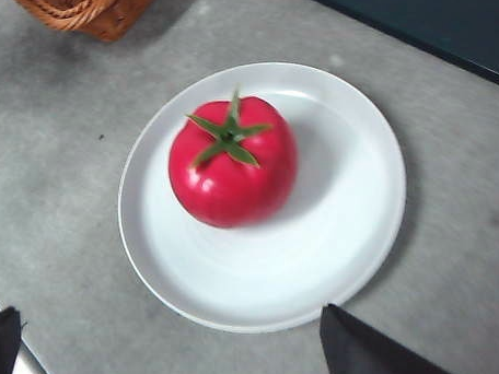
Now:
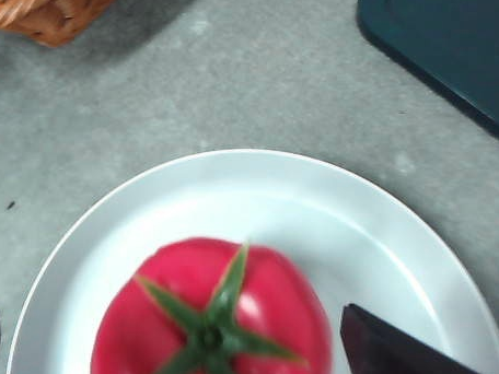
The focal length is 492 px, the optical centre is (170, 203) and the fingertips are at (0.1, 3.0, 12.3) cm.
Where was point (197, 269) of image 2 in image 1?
[217, 110]
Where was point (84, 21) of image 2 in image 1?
[131, 20]
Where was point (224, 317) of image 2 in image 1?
[233, 125]
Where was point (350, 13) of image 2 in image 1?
out of view
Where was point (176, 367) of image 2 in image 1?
[210, 150]
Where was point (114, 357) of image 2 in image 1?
[179, 153]
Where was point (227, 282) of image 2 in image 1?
[232, 109]
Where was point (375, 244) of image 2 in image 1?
[325, 106]
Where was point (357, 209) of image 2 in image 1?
[311, 88]
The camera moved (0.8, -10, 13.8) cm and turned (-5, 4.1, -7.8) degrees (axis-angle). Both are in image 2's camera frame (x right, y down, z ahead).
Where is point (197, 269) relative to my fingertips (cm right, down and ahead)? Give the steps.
Match in image 1: (217, 110)
Lens distortion: small
Corrected for the turn = (217, 110) rotated by (5, -4.1, 7.8) degrees = (198, 70)
Shift in y = 70 - 269 = -199 px
Pixels from centre = 70 - 203 = -133 px
Depth = (focal length * move down - pixels from centre * move ahead) / shift = (492 * (-10) - (-133) * 13.8) / (-199) = (-4920 - (-1835.4)) / (-199) = -3084.6 / (-199) = 15.5 cm
Right of the camera = (x - centre x) * depth / focal length = (197 - 170) * 15.5 / 492 = 0.9 cm
Down from the camera = (y - centre y) * depth / focal length = (269 - 203) * 15.5 / 492 = 2.1 cm
From the fingertips = (right, down, depth) - fingertips = (0.9, 2.1, 15.5) - (0.1, 3.0, 12.3) = (0.8, -0.9, 3.2) cm
Would the fingertips close on that exact spot? no
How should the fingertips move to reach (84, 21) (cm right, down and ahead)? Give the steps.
Match in image 1: (131, 20)
Lens distortion: small
Corrected for the turn = (131, 20) rotated by (5, -4.1, 7.8) degrees = (123, -38)
Shift in y = -38 - 21 = -59 px
Pixels from centre = -38 - 203 = -241 px
Depth = (focal length * move down - pixels from centre * move ahead) / shift = (492 * (-10) - (-241) * 13.8) / (-59) = (-4920 - (-3325.8)) / (-59) = -1594.2 / (-59) = 27.0 cm
Right of the camera = (x - centre x) * depth / focal length = (84 - 170) * 27.0 / 492 = -4.7 cm
Down from the camera = (y - centre y) * depth / focal length = (21 - 203) * 27.0 / 492 = -10.0 cm
From the fingertips = (right, down, depth) - fingertips = (-4.7, -10.0, 27.0) - (0.1, 3.0, 12.3) = (-4.8, -13.0, 14.7) cm
Would the fingertips close on that exact spot? no
